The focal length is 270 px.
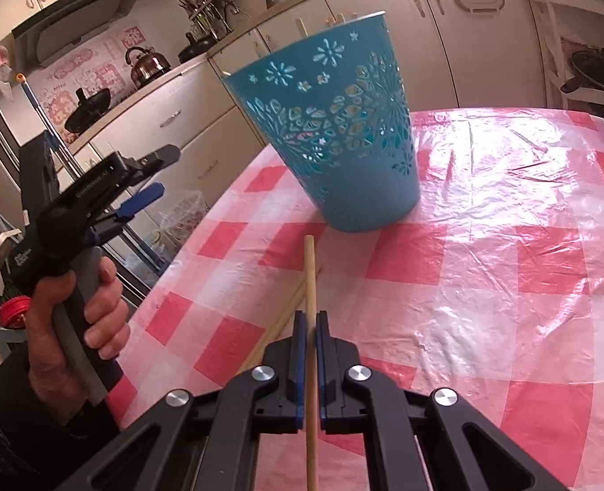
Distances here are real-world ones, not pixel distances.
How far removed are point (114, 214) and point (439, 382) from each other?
0.31 m

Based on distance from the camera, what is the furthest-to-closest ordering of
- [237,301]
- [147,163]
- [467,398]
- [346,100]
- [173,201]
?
1. [173,201]
2. [237,301]
3. [147,163]
4. [346,100]
5. [467,398]

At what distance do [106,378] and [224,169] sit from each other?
1.36 metres

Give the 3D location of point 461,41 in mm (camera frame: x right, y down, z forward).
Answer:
(532, -705, 618)

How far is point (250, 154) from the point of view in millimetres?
1512

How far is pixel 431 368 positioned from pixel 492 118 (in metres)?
0.30

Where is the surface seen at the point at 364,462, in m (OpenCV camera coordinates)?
(0.031, 0.111, 0.105)

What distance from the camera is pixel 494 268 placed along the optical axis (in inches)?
5.76

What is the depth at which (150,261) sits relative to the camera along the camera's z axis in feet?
2.65

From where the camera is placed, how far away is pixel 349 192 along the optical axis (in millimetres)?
197

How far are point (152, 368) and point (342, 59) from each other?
29.5 cm

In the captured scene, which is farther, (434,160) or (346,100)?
(434,160)

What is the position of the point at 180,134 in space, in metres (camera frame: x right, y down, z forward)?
(-0.592, -0.537, 1.159)

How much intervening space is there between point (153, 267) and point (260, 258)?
0.72m

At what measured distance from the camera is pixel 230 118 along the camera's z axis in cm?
136.8

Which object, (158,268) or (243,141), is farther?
(243,141)

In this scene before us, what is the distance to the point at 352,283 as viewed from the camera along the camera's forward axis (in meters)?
0.20

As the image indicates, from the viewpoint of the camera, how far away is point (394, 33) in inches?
28.75

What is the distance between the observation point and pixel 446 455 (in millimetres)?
43

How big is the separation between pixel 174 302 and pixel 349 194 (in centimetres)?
21.9

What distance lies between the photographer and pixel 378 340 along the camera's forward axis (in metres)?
0.16

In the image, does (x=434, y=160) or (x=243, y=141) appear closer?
(x=434, y=160)

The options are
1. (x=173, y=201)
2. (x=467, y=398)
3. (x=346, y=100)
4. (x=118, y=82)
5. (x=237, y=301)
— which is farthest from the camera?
(x=118, y=82)
